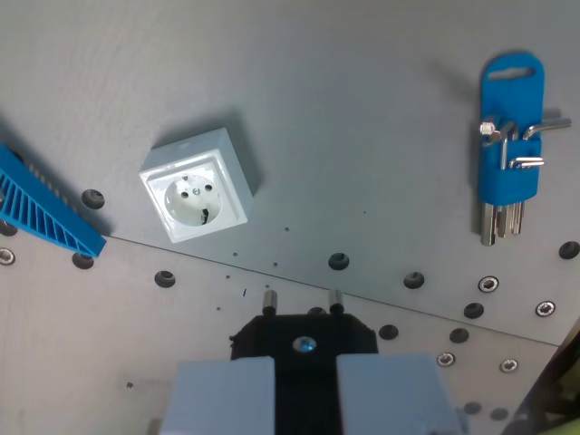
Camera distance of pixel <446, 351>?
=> 0.514 m
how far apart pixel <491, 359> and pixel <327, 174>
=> 0.246 m
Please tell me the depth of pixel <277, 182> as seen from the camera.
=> 0.437 m
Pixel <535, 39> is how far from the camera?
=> 0.389 m
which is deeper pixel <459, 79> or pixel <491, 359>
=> pixel <491, 359>
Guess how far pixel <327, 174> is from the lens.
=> 0.434 m
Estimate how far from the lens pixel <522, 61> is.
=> 0.393 m
